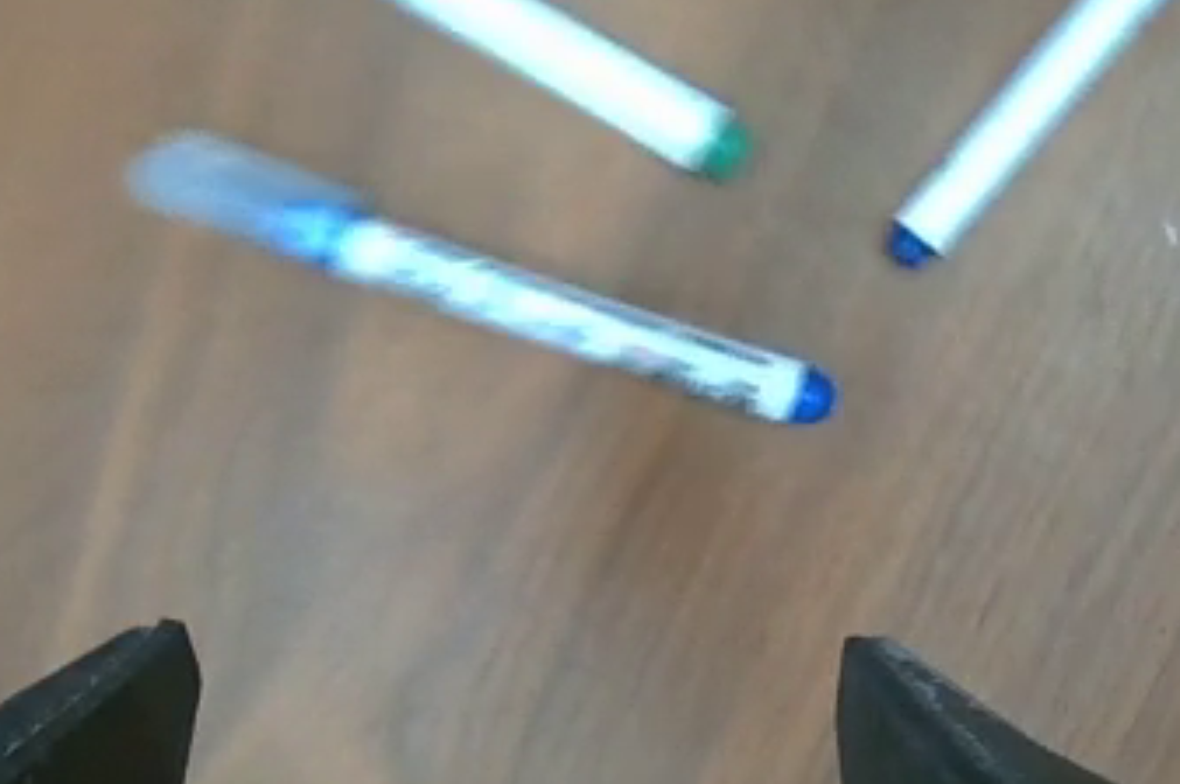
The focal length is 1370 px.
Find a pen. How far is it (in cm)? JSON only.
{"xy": [194, 176], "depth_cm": 25.4}
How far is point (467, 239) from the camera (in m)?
0.26
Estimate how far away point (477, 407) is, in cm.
26.1
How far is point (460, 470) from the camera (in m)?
0.26
